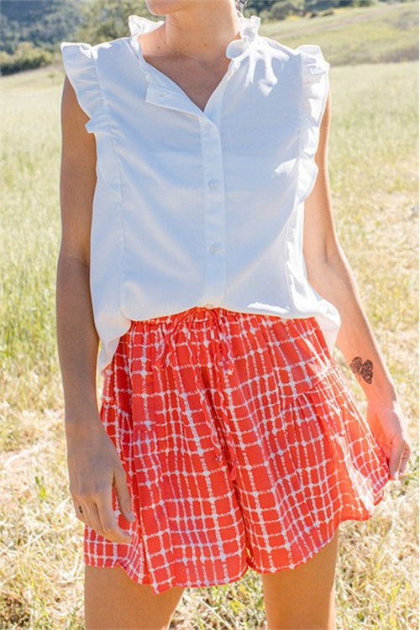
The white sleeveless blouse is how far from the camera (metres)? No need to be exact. Roughly 1.8m from the viewpoint.
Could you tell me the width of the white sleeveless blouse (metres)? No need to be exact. Roughly 0.4m.
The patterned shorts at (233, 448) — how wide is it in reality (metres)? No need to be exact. Probably around 0.4m.
